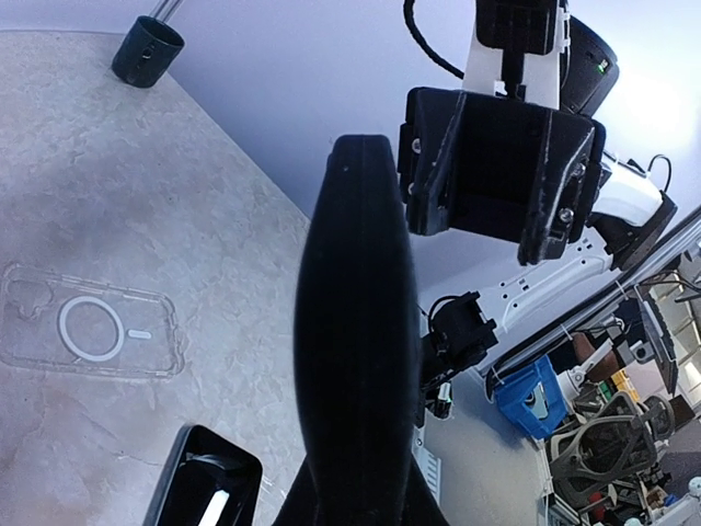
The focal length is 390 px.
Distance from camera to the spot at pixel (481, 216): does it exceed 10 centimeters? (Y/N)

Y

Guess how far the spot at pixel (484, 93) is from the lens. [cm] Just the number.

16.2

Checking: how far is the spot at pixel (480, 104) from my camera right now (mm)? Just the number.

159

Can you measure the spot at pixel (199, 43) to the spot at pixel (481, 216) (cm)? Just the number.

70.3

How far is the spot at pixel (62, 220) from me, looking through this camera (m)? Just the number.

0.273

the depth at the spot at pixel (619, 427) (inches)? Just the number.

66.4

